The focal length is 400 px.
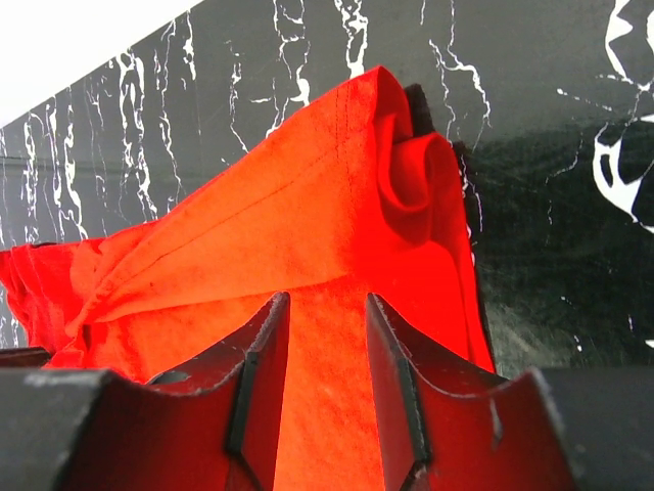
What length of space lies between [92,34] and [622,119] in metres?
0.390

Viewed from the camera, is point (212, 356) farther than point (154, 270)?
No

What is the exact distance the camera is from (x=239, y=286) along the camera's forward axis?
0.240 m

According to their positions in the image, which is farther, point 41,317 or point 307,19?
point 41,317

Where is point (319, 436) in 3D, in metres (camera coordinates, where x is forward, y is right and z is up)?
(0.230, -0.007, -0.107)

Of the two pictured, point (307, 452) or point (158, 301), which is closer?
point (307, 452)

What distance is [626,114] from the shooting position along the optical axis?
132 millimetres

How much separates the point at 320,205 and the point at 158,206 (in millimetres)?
179

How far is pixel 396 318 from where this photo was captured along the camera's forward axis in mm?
117

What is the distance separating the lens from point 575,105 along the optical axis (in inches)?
5.51

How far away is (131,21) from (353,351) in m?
0.293

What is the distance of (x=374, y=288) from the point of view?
19.6cm

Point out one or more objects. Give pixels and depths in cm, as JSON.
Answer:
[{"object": "red t-shirt", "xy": [307, 205], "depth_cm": 19.4}]

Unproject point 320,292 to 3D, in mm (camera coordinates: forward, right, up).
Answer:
(217, -6, -23)

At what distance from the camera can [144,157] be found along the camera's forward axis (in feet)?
1.026

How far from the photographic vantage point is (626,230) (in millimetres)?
135

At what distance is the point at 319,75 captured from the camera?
204 millimetres

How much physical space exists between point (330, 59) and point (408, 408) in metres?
0.178
